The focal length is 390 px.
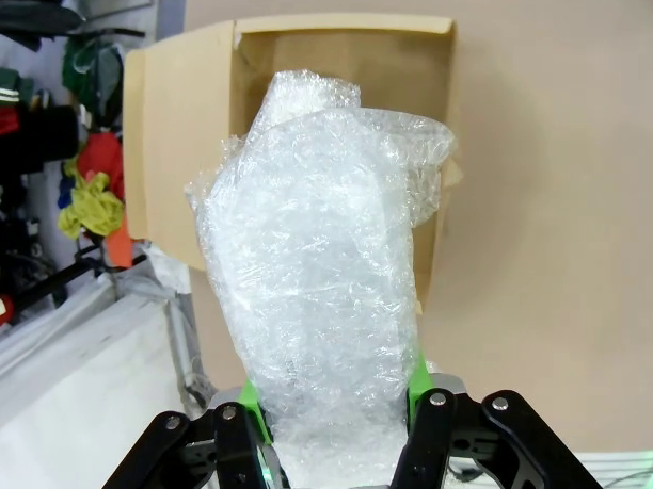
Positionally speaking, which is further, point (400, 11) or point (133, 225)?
point (133, 225)

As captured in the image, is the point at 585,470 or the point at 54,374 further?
the point at 54,374

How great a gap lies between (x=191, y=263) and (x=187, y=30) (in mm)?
273

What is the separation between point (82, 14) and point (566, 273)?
2108mm

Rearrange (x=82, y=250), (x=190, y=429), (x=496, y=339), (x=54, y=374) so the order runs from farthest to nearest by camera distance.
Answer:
(x=82, y=250) > (x=54, y=374) > (x=496, y=339) > (x=190, y=429)

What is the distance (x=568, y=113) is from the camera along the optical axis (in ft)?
1.010

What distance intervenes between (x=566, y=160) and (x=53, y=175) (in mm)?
2242

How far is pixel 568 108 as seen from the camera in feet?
1.004

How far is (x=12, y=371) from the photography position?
3.495ft

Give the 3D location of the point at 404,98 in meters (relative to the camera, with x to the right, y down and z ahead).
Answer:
(0.075, -0.140, 0.350)

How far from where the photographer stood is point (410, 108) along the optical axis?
1.151ft

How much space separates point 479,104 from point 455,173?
0.100 metres

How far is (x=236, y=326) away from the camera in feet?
0.353

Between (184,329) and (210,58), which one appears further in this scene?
(184,329)

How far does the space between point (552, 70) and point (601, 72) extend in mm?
54

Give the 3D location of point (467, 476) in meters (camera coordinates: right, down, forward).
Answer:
(0.272, 0.452, 0.624)

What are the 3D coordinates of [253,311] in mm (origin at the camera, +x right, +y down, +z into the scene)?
(-20, 18, 105)

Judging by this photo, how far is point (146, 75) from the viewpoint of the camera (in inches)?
15.22

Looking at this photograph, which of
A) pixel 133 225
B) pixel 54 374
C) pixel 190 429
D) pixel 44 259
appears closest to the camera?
pixel 190 429

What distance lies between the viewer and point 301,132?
0.093 m

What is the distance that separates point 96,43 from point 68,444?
1.563 meters

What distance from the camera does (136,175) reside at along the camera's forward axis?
42.4 centimetres

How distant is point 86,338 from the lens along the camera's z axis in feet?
4.474
